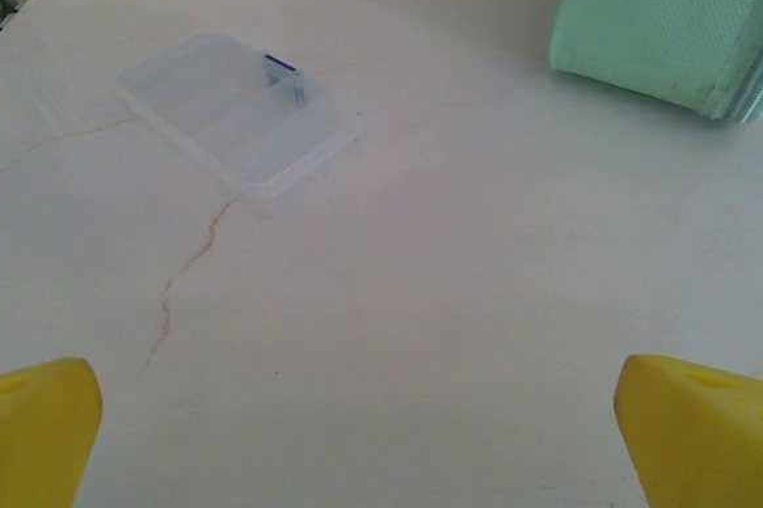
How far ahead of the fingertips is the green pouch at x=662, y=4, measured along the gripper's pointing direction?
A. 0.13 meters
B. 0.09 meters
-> A. 0.13 meters
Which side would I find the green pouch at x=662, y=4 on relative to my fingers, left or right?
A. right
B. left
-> A. right
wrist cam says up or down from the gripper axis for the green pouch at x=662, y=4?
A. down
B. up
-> B. up
